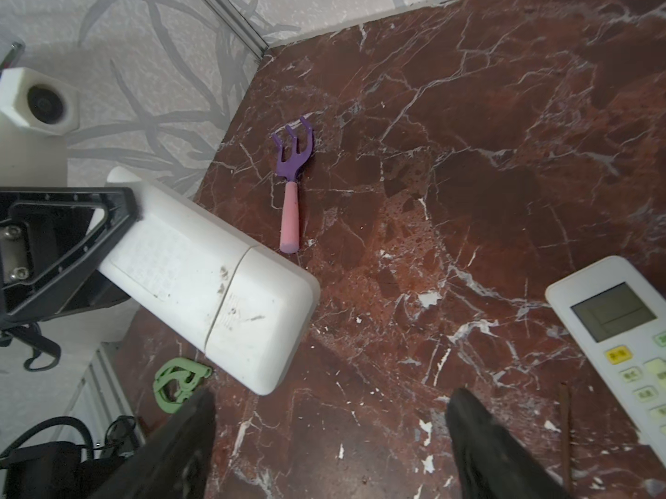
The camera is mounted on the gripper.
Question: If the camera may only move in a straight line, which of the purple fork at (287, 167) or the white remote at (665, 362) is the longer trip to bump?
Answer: the purple fork

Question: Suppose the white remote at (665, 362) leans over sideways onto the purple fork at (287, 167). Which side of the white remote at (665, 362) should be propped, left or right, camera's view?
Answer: left

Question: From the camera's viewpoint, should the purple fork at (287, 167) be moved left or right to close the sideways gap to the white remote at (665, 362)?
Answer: right

